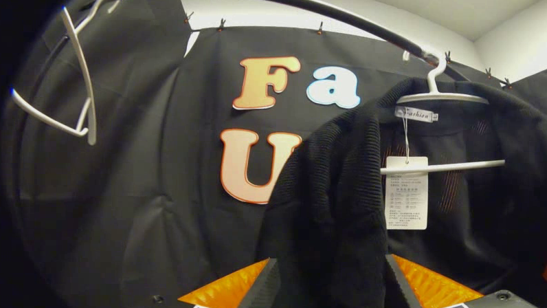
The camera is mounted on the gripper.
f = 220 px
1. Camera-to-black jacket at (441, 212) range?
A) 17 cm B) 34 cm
A) 17 cm
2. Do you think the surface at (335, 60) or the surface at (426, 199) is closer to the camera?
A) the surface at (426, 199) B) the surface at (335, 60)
A) the surface at (426, 199)
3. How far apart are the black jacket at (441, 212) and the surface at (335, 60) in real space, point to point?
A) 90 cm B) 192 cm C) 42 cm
A) 90 cm
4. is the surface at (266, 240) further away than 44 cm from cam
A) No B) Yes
A) No
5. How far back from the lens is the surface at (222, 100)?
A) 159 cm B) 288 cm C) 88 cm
C) 88 cm
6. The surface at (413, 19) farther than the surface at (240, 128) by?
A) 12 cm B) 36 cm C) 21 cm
B) 36 cm
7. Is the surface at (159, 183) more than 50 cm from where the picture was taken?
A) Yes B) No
A) Yes
